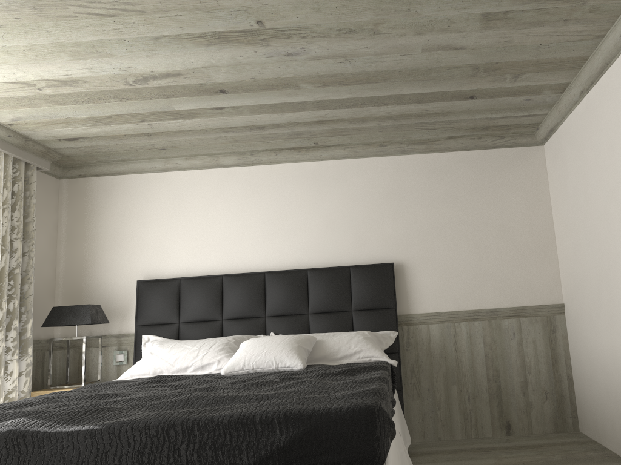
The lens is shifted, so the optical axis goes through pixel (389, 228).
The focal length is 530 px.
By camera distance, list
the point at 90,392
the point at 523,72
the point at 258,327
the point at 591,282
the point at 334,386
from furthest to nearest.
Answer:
1. the point at 258,327
2. the point at 591,282
3. the point at 523,72
4. the point at 90,392
5. the point at 334,386

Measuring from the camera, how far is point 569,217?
4.64 metres

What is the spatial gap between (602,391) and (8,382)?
4.69m

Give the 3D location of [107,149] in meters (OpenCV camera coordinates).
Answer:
(-2.54, -0.72, 4.77)

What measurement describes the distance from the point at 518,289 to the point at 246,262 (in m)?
2.59

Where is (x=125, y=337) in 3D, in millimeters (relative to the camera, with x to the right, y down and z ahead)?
(-2469, 1020, 4950)

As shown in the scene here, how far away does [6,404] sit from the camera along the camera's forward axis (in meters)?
2.95

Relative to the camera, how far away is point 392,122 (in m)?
4.60

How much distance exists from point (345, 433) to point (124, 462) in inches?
33.5

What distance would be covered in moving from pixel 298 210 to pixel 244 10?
2.51 m

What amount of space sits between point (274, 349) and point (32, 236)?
2428 millimetres

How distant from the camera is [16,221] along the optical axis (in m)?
4.40

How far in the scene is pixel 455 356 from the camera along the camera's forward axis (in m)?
4.89

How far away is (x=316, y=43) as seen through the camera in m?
3.23

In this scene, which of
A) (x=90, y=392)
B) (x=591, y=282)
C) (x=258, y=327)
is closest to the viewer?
(x=90, y=392)

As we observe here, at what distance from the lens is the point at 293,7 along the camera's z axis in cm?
284

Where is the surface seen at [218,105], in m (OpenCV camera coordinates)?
(-1.29, -0.93, 4.00)

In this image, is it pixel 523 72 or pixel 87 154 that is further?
pixel 87 154

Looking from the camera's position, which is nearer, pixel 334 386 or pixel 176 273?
pixel 334 386

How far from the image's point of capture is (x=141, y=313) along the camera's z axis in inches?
192

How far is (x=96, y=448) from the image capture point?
2.03 m

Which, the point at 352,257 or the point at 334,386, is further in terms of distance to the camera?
the point at 352,257

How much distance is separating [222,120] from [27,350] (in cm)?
251
